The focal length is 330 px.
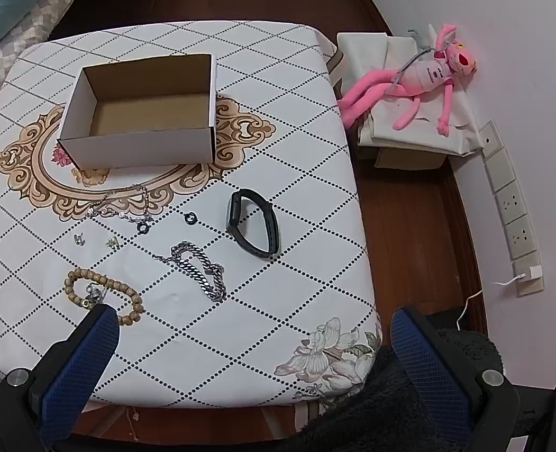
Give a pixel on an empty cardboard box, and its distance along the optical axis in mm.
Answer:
(146,114), 386 mm

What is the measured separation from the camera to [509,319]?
0.650 metres

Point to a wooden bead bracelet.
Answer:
[98, 294]

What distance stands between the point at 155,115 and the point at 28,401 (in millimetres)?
396

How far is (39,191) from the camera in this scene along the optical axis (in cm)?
33.1

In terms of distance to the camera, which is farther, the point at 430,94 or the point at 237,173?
the point at 430,94

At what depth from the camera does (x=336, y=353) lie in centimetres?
32.2

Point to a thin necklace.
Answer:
(122, 204)

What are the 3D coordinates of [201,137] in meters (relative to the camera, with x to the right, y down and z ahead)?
(-0.080, -0.093, 0.326)

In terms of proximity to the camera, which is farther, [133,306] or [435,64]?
[435,64]

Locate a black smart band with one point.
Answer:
(254,221)

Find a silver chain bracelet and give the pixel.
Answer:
(201,270)

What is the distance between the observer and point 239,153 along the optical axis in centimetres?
38.7

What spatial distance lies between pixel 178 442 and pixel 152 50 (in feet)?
2.632

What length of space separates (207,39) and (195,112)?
0.163 meters

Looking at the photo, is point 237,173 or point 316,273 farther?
point 237,173

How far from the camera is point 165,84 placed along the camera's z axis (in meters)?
0.382

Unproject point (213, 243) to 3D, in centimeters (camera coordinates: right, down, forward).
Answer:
(-6.9, 1.9, 34.5)

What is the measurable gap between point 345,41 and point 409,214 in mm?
546

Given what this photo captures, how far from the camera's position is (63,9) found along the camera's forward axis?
0.521m

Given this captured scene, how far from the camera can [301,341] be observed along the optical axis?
0.322 metres

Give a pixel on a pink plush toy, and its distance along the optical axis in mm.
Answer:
[416,77], 765 mm

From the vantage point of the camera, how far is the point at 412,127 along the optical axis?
762mm
